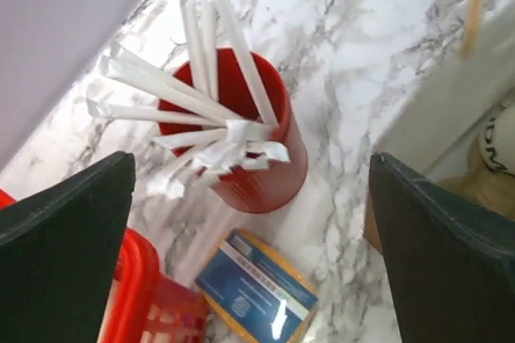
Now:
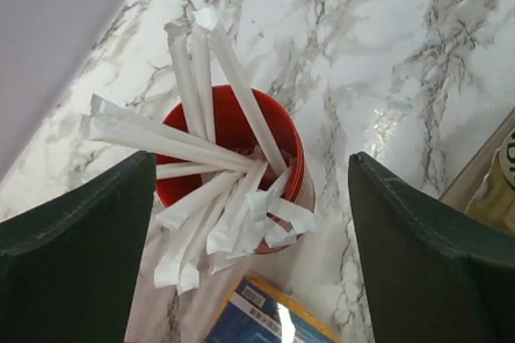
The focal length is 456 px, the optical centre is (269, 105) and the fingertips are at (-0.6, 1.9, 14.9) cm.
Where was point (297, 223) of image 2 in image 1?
[269, 150]
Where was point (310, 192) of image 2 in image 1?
[302, 160]
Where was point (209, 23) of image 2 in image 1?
out of view
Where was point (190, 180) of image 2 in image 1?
[191, 126]
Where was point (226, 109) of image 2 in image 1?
[229, 72]
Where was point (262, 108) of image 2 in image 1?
[260, 71]
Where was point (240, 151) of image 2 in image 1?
[240, 113]
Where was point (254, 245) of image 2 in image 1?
[231, 167]
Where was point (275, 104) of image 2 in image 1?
[272, 69]
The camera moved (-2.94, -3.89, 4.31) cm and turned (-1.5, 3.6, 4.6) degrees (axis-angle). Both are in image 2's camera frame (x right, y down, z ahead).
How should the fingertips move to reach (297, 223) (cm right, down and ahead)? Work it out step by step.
Same point in image 1: (269, 150)
Lens distortion: small
Corrected for the turn = (269, 150) rotated by (1.5, -3.6, -4.6) degrees = (244, 139)
Parallax in y = 139 - 223 = -84 px
Pixels from centre = 139 - 105 = 34 px
Depth = (focal length * move down - pixels from centre * move ahead) / parallax = (456 * (-3.89) - 34 * 4.31) / (-84) = (-1773.84 - 146.54) / (-84) = -1920.38 / (-84) = 22.9 cm
Right of the camera = (x - centre x) * depth / focal length = (297 - 269) * 22.9 / 456 = 1.4 cm
Down from the camera = (y - centre y) * depth / focal length = (223 - 105) * 22.9 / 456 = 5.9 cm
From the fingertips = (right, down, depth) - fingertips = (1.4, 5.9, 22.9) - (-0.6, 1.9, 14.9) = (2.0, 4.0, 8.0) cm
If I closed now, would that point be between the fingertips? no
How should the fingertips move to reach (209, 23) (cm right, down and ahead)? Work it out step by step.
Same point in image 1: out of view, so can't triangulate
Depth ≈ 28.7 cm
Right of the camera = (x - centre x) * depth / focal length = (209 - 269) * 28.7 / 456 = -3.8 cm
Down from the camera = (y - centre y) * depth / focal length = (23 - 105) * 28.7 / 456 = -5.2 cm
From the fingertips = (right, down, depth) - fingertips = (-3.8, -5.2, 28.7) - (-0.6, 1.9, 14.9) = (-3.2, -7.1, 13.8) cm
If I closed now, would that point be between the fingertips? no
